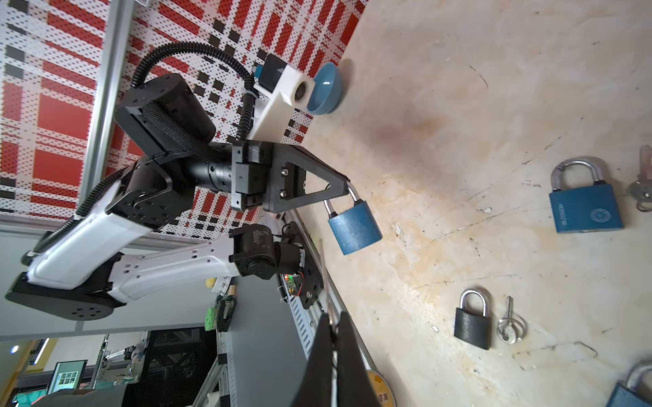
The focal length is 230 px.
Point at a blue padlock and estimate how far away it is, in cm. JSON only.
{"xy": [585, 208], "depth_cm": 18.8}
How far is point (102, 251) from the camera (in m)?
0.30
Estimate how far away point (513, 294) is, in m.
0.22
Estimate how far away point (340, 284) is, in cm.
41.0
